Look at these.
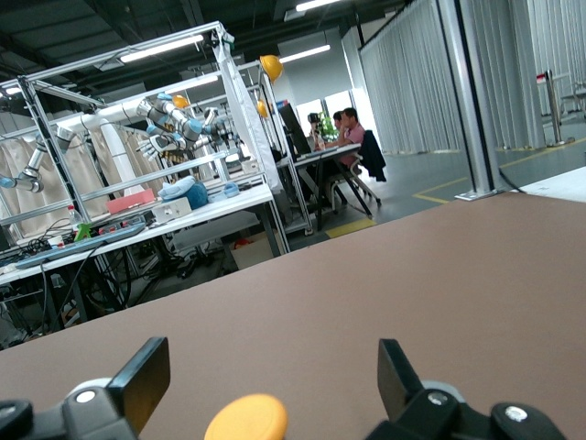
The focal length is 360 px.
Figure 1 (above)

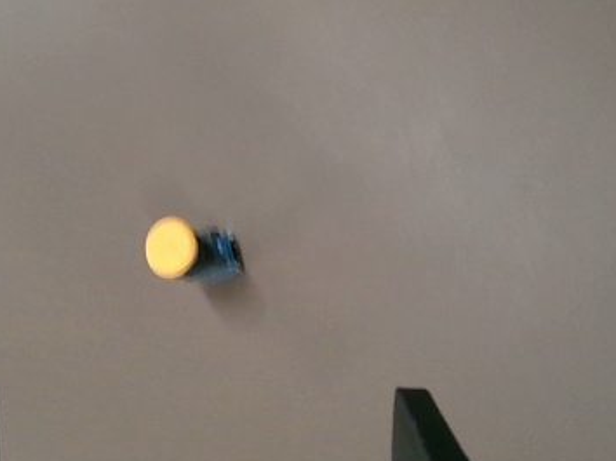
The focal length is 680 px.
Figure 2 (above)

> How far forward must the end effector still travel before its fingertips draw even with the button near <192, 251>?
0.281 m
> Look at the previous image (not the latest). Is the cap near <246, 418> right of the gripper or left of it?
left
